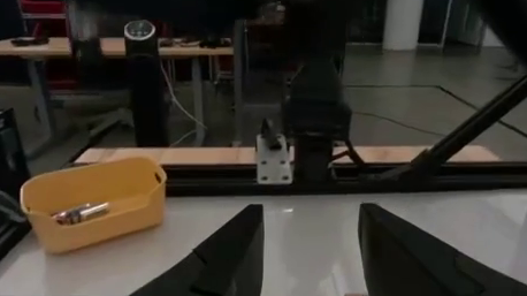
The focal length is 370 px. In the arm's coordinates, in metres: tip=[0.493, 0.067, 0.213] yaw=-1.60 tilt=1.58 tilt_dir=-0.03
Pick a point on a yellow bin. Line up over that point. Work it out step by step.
Yellow bin: at (93, 205)
Going straight down, the gripper lands: below the image
Error right in the image ≈ -0.243 m
Error up in the image ≈ 0.331 m
Image right, in the arm's axes = (cos(yaw), sin(yaw)) = (cos(-1.60), sin(-1.60)) = (-0.029, -1.000)
Image up, in the arm's axes = (-sin(yaw), cos(yaw)) = (1.000, -0.029)
Move = error right × image right + error up × image up = -0.243 × (-0.029, -1.000) + 0.331 × (1.000, -0.029) = (0.338, 0.233) m
Goal = tip + move = (0.493, 0.067) + (0.338, 0.233) = (0.831, 0.300) m
Length of the move = √(0.338² + 0.233²) = 0.411 m
Lined up already (within 0.02 m)? 0.411 ≥ 0.02, so no
